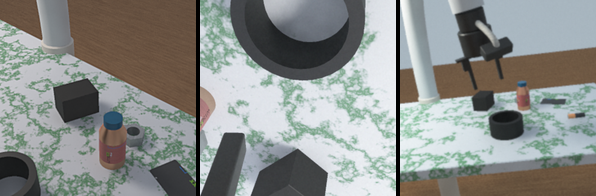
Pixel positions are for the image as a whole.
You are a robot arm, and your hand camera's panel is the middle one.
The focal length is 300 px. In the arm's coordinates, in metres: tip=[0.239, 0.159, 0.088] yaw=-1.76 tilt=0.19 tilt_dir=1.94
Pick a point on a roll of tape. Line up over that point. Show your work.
Roll of tape: at (286, 48)
Going straight down, the gripper lands at: (344, 16)
Error right in the picture ≈ -0.046 m
Error up in the picture ≈ -0.026 m
Picture right, in the arm's axes = (cos(yaw), sin(yaw)) = (cos(-1.76), sin(-1.76)) = (-0.188, -0.982)
Picture up, in the arm's axes = (-sin(yaw), cos(yaw)) = (0.982, -0.188)
Move = error right × picture right + error up × picture up = -0.046 × (-0.188, -0.982) + (-0.026) × (0.982, -0.188) = (-0.017, 0.050) m
New position = tip + move = (0.239, 0.159) + (-0.017, 0.050) = (0.222, 0.209) m
Length of the move = √((-0.017)² + 0.050²) = 0.053 m
Lined up before the move (within 0.02 m)? 0.053 ≥ 0.02, so no
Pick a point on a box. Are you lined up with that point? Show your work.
Box: at (289, 190)
Going straight down, the gripper lands at: (344, 16)
Error right in the picture ≈ -0.037 m
Error up in the picture ≈ -0.179 m
Picture right, in the arm's axes = (cos(yaw), sin(yaw)) = (cos(-1.76), sin(-1.76)) = (-0.188, -0.982)
Picture up, in the arm's axes = (-sin(yaw), cos(yaw)) = (0.982, -0.188)
Move = error right × picture right + error up × picture up = -0.037 × (-0.188, -0.982) + (-0.179) × (0.982, -0.188) = (-0.169, 0.070) m
New position = tip + move = (0.239, 0.159) + (-0.169, 0.070) = (0.070, 0.229) m
Length of the move = √((-0.169)² + 0.070²) = 0.183 m
Lined up (within 0.02 m)? 0.183 ≥ 0.02, so no
